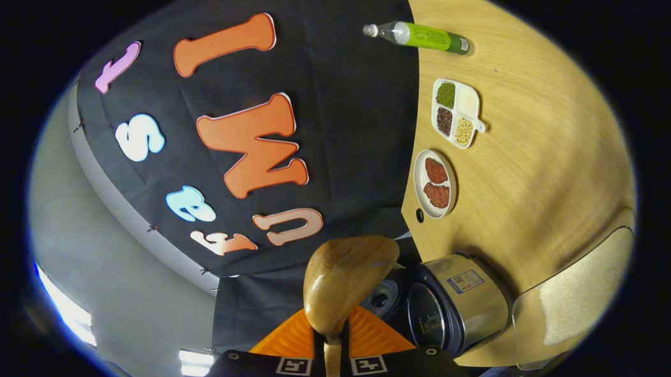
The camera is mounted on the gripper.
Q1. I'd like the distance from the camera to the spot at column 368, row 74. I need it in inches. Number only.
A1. 19.7

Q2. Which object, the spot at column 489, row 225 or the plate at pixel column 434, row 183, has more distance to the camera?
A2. plate at pixel column 434, row 183

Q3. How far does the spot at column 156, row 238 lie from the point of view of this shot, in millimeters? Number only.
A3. 996

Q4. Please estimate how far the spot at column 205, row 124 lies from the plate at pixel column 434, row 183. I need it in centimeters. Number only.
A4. 73.2

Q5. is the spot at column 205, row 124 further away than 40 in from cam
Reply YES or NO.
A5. NO

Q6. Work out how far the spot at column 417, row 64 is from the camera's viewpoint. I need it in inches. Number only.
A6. 18.9

